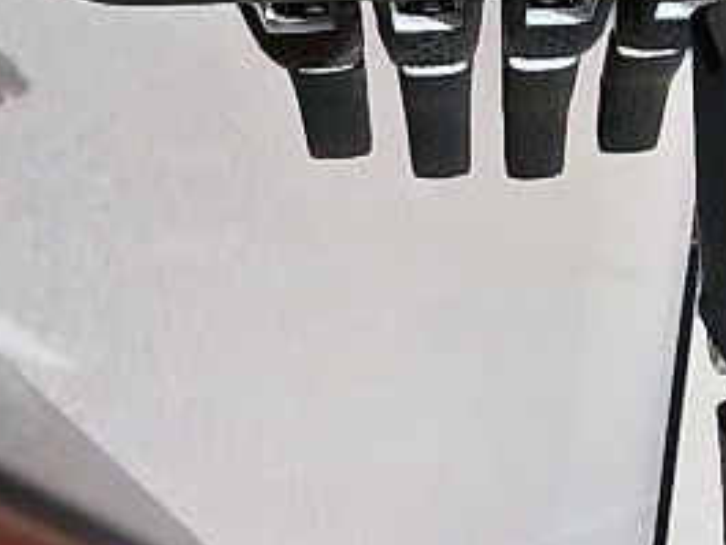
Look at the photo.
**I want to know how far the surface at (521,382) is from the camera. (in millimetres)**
1066 mm.

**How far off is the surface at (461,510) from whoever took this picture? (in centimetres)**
100 cm.

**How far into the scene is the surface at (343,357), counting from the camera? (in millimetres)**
828 mm.

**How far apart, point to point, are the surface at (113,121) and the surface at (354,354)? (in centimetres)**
32 cm.

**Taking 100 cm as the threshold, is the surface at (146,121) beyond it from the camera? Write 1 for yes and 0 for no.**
0

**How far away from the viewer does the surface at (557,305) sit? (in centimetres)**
111 cm.

